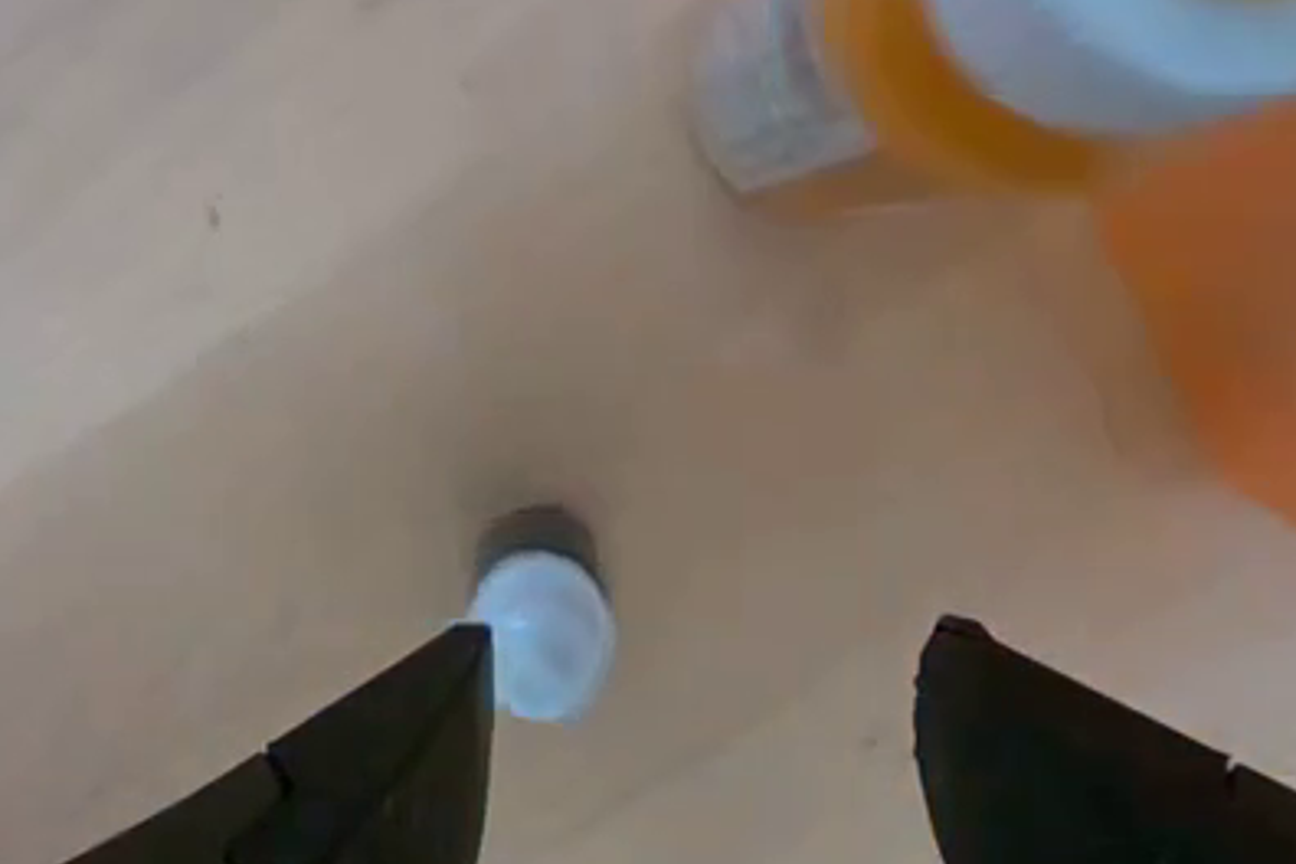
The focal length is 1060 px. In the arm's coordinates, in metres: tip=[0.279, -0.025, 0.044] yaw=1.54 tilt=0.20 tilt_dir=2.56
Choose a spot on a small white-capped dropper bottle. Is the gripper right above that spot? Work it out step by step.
Small white-capped dropper bottle: pixel (541, 620)
Spot straight below the gripper: (606, 553)
Offset right in the image ≈ -0.012 m
Offset up in the image ≈ -0.002 m
Image right, in the arm's axes = (cos(yaw), sin(yaw)) = (cos(1.54), sin(1.54)) = (0.031, 1.000)
Image up, in the arm's axes = (-sin(yaw), cos(yaw)) = (-1.000, 0.031)
Move = offset right × image right + offset up × image up = -0.012 × (0.031, 1.000) + (-0.002) × (-1.000, 0.031) = (0.002, -0.012) m
Target = tip + move = (0.279, -0.025) + (0.002, -0.012) = (0.281, -0.037) m
Length of the move = √(0.002² + (-0.012)²) = 0.012 m
Lined up (within 0.02 m)? 0.012 < 0.02, so yes
